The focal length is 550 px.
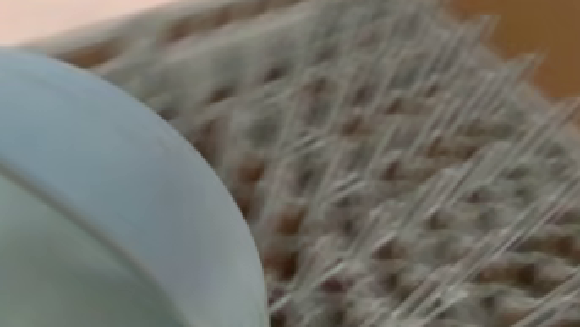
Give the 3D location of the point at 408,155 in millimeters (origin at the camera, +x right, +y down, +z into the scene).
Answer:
(102, -7, 485)

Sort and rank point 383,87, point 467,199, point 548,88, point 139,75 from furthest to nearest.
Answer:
point 548,88
point 383,87
point 467,199
point 139,75

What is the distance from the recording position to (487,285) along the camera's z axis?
0.42m

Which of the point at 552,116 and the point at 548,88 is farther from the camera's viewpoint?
the point at 548,88

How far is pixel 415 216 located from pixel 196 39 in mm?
222

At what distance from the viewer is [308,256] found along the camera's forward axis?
1.345 ft

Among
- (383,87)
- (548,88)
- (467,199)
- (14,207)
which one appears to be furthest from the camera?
(548,88)

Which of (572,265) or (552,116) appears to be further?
(552,116)

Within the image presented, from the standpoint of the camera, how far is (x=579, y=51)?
1.833 feet

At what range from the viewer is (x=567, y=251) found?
456mm

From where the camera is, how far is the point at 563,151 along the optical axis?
0.53m

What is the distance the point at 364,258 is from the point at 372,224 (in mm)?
32

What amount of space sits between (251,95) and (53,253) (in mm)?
356

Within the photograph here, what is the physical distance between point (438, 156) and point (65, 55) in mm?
317

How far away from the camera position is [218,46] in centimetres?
43.9

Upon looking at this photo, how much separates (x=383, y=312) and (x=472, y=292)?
0.244 ft

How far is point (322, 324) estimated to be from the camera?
1.235 ft

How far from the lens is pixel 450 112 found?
525mm

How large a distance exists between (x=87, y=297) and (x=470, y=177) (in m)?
0.41

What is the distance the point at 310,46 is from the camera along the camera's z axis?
50.2 centimetres

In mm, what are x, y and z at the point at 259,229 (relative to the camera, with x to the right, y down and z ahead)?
(-24, 50, 415)

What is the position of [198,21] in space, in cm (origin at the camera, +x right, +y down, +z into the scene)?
(-7.1, -11.0, 42.6)

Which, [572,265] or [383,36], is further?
[383,36]
